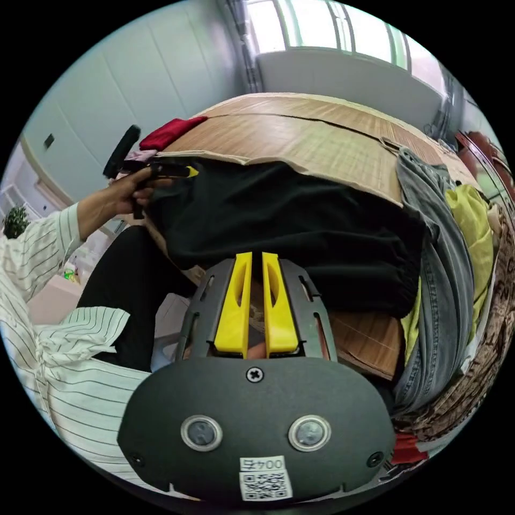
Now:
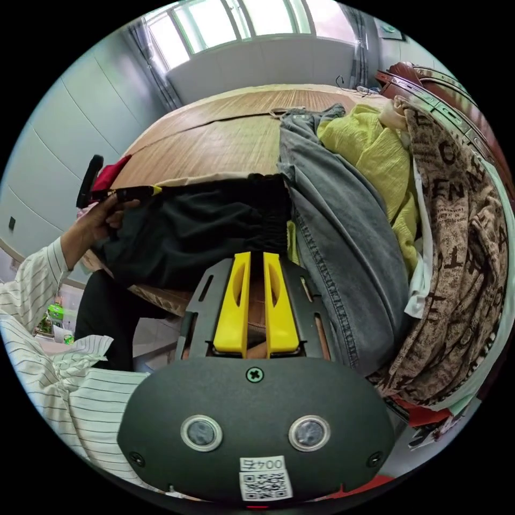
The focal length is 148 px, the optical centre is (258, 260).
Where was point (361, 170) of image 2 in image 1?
[471, 255]
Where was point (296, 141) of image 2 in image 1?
[432, 197]
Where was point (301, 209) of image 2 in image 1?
[435, 269]
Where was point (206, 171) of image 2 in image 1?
[327, 171]
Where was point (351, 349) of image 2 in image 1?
[426, 391]
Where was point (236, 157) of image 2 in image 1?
[359, 173]
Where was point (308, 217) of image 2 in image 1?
[439, 279]
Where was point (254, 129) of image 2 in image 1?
[369, 150]
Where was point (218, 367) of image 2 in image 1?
on the gripper
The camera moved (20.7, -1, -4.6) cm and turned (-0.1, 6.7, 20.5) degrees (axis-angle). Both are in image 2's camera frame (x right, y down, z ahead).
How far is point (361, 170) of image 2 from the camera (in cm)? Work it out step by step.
Match in image 1: (471, 255)
Lens distortion: too large to triangulate
Depth ~ 17.7 cm
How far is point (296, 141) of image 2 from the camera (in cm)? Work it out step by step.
Match in image 1: (432, 197)
Lens distortion: too large to triangulate
Depth ~ 24.5 cm
